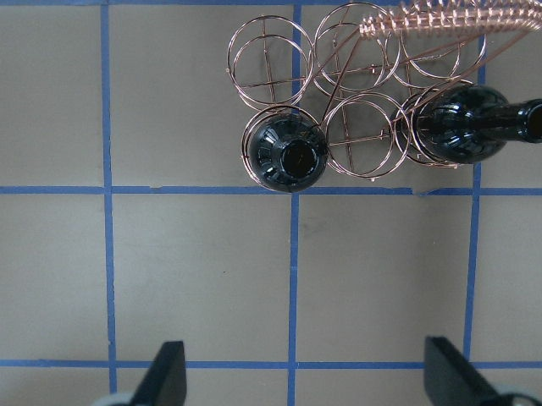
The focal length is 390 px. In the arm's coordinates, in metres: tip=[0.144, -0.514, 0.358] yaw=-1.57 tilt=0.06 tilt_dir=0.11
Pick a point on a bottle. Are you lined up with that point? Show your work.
Bottle: pixel (463, 126)
Going straight down, the gripper lands at: (284, 237)
Offset right in the image ≈ 0.149 m
Offset up in the image ≈ 0.116 m
Image right, in the arm's axes = (cos(yaw), sin(yaw)) = (cos(-1.57), sin(-1.57)) = (0.001, -1.000)
Image up, in the arm's axes = (-sin(yaw), cos(yaw)) = (1.000, 0.001)
Move = offset right · image right + offset up · image up = 0.149 · (0.001, -1.000) + 0.116 · (1.000, 0.001) = (0.116, -0.149) m
Target = tip + move = (0.144, -0.514) + (0.116, -0.149) = (0.260, -0.663) m
Distance to move = √(0.116² + (-0.149)²) = 0.189 m
Lined up (within 0.02 m)? 0.189 ≥ 0.02, so no
